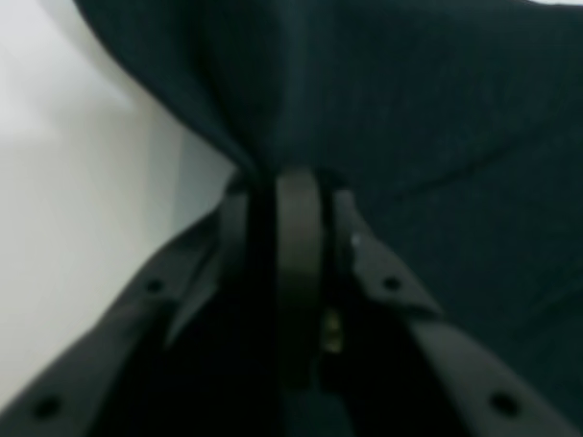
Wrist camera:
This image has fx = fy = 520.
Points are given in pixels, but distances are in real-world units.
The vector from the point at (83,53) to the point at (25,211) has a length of 4.1 cm.
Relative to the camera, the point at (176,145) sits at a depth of 12.5 cm.
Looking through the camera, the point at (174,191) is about 12.5 cm away.
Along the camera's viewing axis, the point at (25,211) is 12.0 cm out.
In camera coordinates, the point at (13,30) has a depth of 12.7 cm.
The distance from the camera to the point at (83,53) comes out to 12.8 cm.
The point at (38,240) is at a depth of 11.9 cm.
